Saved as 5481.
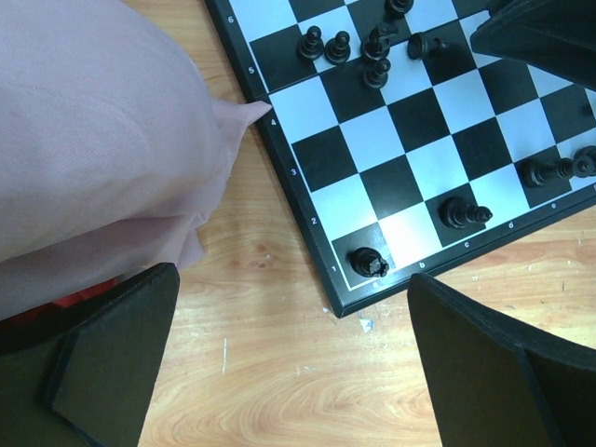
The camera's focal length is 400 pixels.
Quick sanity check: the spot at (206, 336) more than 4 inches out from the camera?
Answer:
Yes.
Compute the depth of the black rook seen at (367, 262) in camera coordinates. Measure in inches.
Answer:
9.2 inches.
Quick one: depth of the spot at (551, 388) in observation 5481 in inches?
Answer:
2.6 inches.
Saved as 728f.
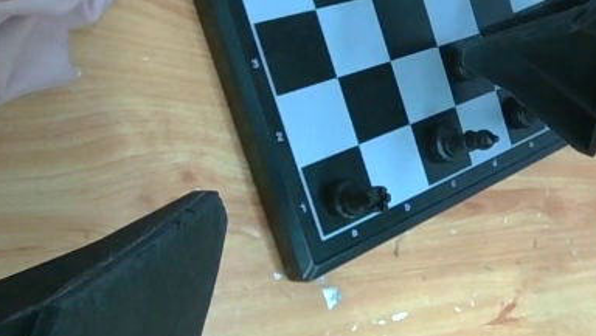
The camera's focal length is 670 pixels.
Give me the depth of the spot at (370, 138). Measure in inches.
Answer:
12.1 inches.
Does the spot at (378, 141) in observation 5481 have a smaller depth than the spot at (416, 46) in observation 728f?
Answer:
Yes.
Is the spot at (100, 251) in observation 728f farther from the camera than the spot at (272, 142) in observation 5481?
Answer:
No.
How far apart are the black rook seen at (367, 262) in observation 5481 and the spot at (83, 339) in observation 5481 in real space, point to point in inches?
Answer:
6.8 inches.
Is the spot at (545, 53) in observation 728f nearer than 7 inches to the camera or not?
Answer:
No.
